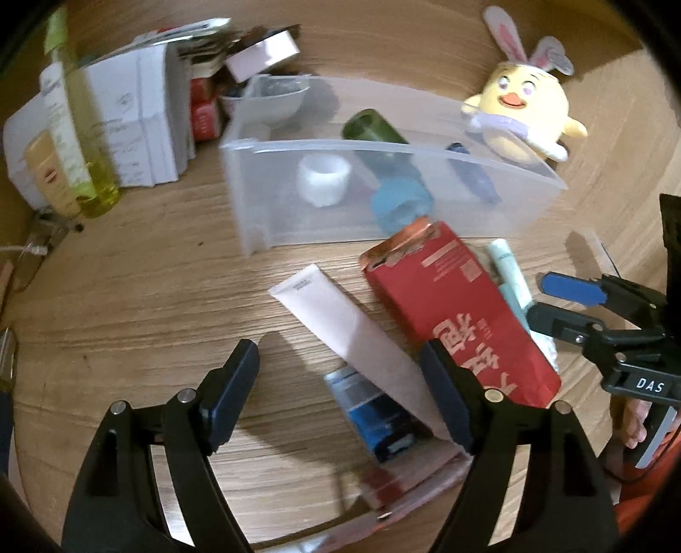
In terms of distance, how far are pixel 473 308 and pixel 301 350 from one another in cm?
9.1

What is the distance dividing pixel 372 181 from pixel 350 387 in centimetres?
10.4

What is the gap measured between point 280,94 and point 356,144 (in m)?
0.163

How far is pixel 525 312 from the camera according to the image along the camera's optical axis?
0.133 m

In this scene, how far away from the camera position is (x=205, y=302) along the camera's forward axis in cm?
13.6

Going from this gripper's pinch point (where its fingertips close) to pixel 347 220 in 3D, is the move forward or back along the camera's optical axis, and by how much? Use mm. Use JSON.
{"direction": "forward", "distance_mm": 26}

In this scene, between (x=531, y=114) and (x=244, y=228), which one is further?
(x=531, y=114)

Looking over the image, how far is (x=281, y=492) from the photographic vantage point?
0.085 meters

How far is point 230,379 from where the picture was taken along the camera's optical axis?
3.15 inches

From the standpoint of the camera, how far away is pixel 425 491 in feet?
0.269

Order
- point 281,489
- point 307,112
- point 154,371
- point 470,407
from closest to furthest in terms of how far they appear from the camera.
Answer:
point 470,407, point 281,489, point 154,371, point 307,112

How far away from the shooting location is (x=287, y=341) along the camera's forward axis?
131 millimetres

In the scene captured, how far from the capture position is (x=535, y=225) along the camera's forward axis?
9.25 inches

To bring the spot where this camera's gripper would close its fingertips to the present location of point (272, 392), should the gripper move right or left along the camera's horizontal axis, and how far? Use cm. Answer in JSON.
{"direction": "left", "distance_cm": 3.2}

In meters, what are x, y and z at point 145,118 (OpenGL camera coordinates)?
(-0.156, 0.125, -0.137)

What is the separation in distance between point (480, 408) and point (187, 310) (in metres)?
0.149

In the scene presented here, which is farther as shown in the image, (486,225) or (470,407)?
(486,225)

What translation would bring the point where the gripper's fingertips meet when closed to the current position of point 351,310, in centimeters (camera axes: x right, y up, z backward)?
(0.6, 1.6, -1.0)

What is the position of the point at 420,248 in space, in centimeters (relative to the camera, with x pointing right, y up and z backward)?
(4.4, 1.5, -13.8)

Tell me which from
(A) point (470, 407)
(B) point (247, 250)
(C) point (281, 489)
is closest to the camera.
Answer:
(A) point (470, 407)

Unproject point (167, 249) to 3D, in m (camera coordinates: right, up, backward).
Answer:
(-0.121, 0.018, -0.154)

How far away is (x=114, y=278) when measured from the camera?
13.3 cm

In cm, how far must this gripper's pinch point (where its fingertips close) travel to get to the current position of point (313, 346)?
1.4

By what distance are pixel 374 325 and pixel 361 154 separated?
0.286ft

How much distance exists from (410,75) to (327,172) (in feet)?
1.103

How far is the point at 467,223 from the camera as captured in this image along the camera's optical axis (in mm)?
181

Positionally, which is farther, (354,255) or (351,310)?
(354,255)
